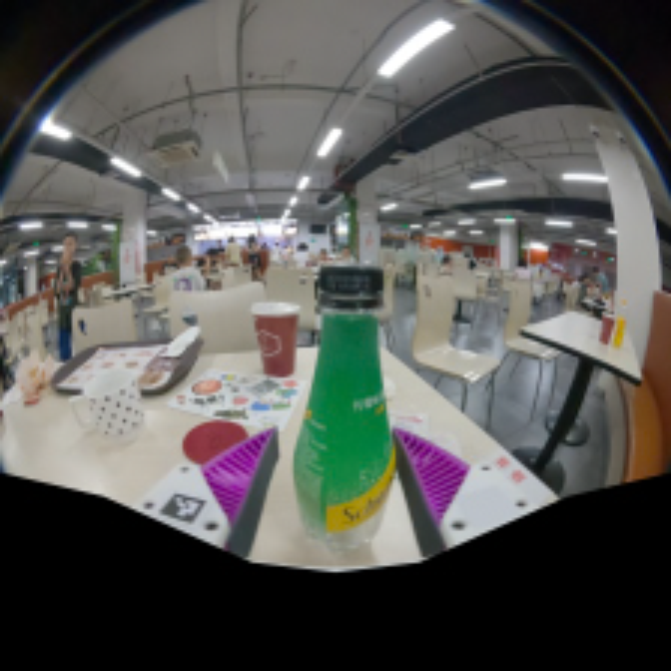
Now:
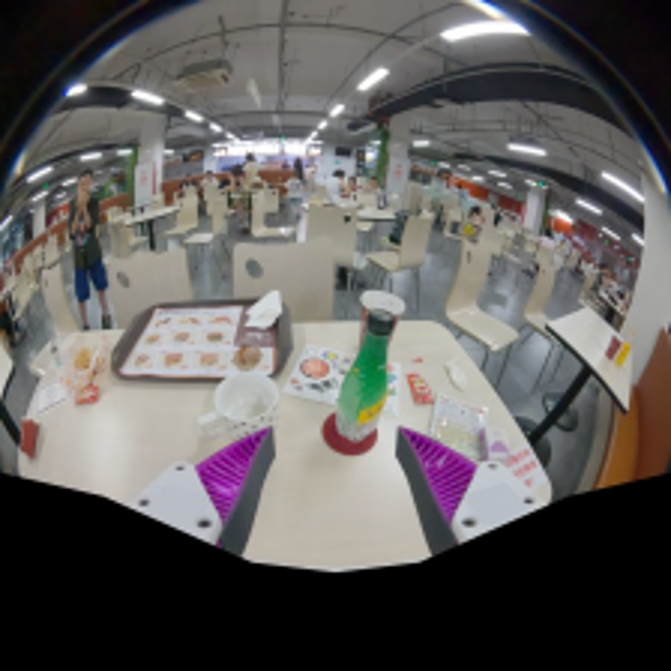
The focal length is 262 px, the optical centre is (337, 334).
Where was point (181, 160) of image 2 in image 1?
[163, 242]
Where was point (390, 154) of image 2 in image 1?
[360, 222]
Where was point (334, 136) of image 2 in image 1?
[306, 213]
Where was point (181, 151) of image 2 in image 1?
[163, 232]
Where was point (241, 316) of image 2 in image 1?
[161, 349]
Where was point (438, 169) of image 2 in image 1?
[410, 232]
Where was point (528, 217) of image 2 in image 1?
[503, 257]
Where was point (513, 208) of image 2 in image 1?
[488, 254]
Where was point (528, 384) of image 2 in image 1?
[525, 414]
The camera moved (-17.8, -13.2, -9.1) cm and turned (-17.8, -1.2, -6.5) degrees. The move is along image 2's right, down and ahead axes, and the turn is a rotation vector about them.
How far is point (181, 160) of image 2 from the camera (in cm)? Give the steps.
Match in image 1: (163, 242)
Lens distortion: too large to triangulate
Depth by eye ≈ 539.9 cm
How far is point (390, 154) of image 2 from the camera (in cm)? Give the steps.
Match in image 1: (360, 222)
Lens distortion: too large to triangulate
Depth by eye ≈ 549.7 cm
